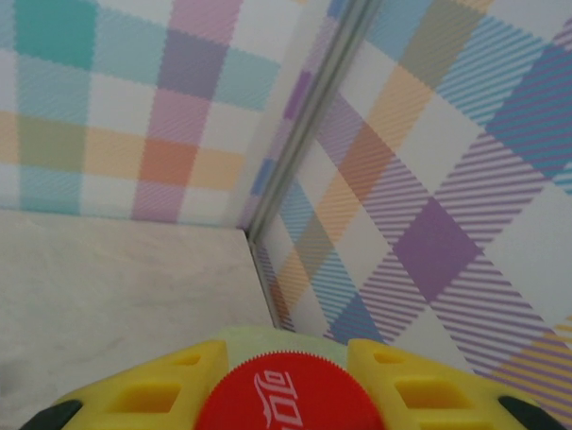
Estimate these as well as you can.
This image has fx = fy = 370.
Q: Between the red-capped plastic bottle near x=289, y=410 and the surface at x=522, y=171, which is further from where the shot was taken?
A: surface at x=522, y=171
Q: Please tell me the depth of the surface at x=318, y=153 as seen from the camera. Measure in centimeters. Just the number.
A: 64.7
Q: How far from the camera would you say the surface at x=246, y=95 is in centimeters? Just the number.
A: 60.8
